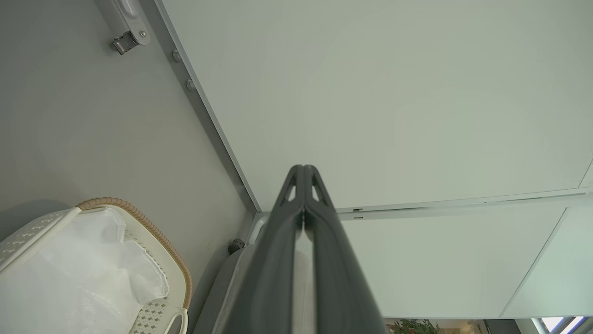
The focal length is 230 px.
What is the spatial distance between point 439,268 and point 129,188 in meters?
1.306

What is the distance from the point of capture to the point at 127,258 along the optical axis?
43.7 centimetres

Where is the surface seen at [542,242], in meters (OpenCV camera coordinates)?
(1.049, 0.286, 0.905)

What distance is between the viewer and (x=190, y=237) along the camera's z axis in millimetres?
713

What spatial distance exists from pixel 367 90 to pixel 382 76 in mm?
54

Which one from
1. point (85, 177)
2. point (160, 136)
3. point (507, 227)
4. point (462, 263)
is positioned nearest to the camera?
point (85, 177)

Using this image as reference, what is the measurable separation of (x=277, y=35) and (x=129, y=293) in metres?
0.713

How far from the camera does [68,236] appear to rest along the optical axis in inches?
13.81

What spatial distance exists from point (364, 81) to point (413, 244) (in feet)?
2.528

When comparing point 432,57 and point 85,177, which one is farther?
point 432,57

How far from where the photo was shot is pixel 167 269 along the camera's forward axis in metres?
0.481

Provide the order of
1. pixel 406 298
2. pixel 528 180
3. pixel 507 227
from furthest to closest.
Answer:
pixel 406 298, pixel 507 227, pixel 528 180

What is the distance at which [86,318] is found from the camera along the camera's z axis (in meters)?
0.363

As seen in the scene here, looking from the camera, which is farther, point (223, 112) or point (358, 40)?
point (223, 112)

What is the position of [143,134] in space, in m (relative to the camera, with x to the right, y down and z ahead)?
(-0.418, -0.115, 0.603)

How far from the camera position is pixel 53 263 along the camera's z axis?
33.1cm

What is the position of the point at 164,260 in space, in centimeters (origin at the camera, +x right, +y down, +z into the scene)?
(-28.5, 18.0, 47.3)

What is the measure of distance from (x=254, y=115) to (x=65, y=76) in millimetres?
467

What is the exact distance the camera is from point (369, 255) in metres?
1.111

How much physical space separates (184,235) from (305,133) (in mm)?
511

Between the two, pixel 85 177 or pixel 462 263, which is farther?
pixel 462 263

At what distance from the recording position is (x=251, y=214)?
1118 millimetres

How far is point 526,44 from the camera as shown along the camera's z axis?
1.737 ft
